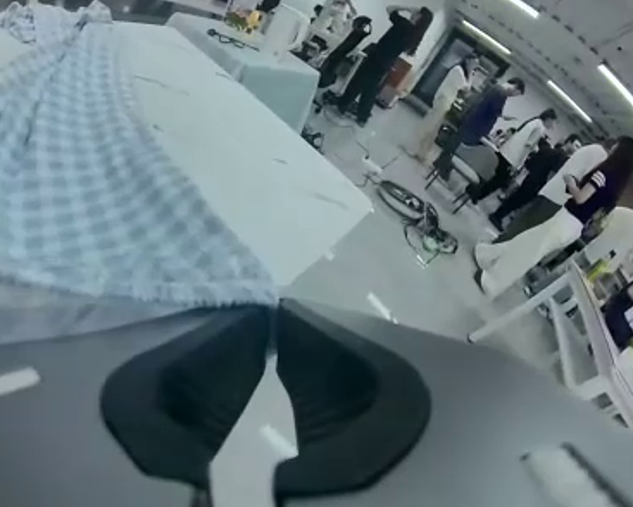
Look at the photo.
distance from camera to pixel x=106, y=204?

0.15 m

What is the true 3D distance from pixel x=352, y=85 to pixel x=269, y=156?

3.10 m

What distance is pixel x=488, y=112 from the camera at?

2.52 m

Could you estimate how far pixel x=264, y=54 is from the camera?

0.94 m

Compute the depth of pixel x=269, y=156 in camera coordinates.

0.34 m

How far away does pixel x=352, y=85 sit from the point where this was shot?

2.74 m

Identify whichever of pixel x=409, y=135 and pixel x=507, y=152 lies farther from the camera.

pixel x=409, y=135

